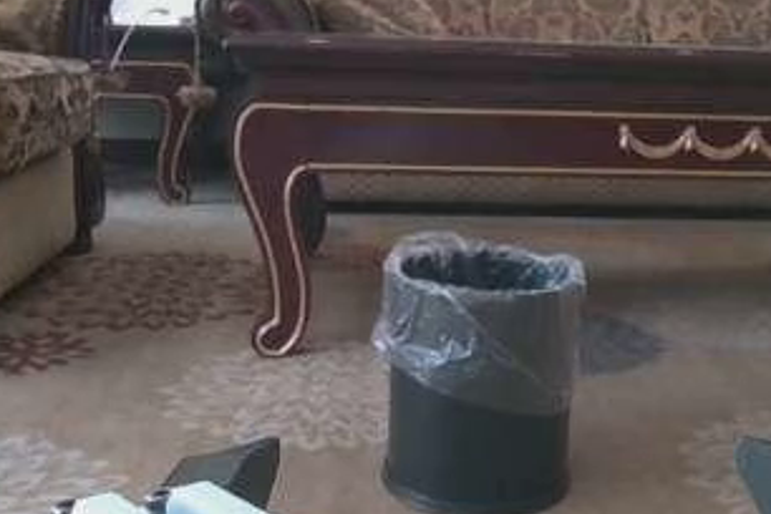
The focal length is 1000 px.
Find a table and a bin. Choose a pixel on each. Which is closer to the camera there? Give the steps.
Table: pixel (729, 94), depth ≈ 160.5 cm
Bin: pixel (482, 371), depth ≈ 107.0 cm
Depths: 107.0 < 160.5
Answer: bin
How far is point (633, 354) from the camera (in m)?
1.699
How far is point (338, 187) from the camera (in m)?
2.766
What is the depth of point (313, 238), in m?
2.246
